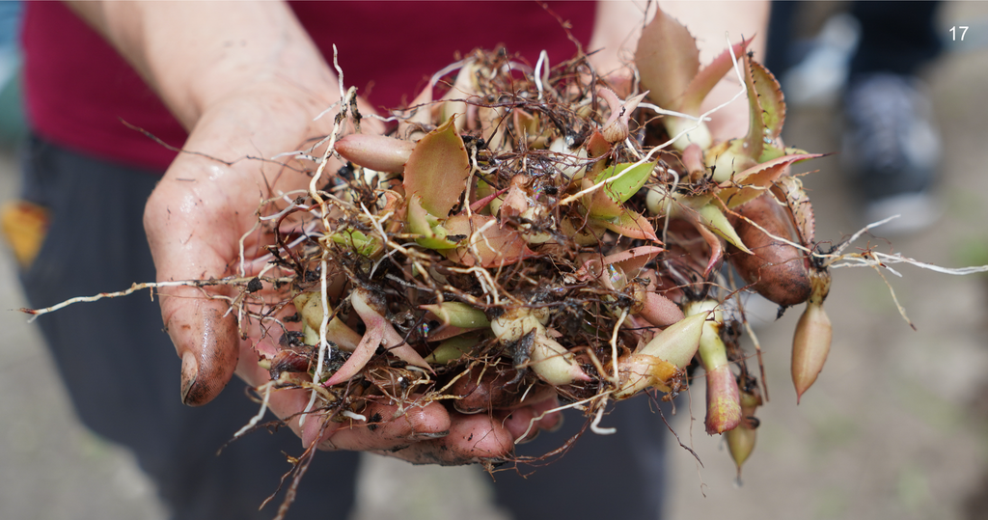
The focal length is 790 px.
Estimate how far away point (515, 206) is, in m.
0.270
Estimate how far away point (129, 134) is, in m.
0.400
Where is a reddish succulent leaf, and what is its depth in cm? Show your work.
Pixel: (758, 178)
Opposite edges: (721, 199), (822, 153)
Span in pixels = √((822 - 721)² + (199 - 153)²) = 111 px
Real span ≈ 4.1 cm
Distance from the camera = focal length · real span / span in pixels = 790 · 4.1 / 111 = 29.2 cm
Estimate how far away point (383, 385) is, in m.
0.278
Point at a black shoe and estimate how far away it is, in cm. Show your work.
Pixel: (891, 150)
Opposite edges: (877, 73), (907, 232)
Span in pixels = √((907 - 877)² + (232 - 73)²) = 162 px
Real span ≈ 16.7 cm
Distance from the camera = focal length · real span / span in pixels = 790 · 16.7 / 162 = 81.4 cm
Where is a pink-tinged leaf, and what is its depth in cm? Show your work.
Pixel: (753, 114)
Opposite edges: (747, 54), (756, 157)
Span in pixels = √((756 - 747)² + (157 - 54)²) = 103 px
Real span ≈ 4.0 cm
Distance from the camera = focal length · real span / span in pixels = 790 · 4.0 / 103 = 30.7 cm
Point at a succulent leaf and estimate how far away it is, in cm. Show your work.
Pixel: (438, 170)
Opposite edges: (432, 213), (447, 121)
Span in pixels = √((447 - 432)² + (213 - 121)²) = 93 px
Real span ≈ 3.2 cm
Distance from the camera = focal length · real span / span in pixels = 790 · 3.2 / 93 = 27.2 cm
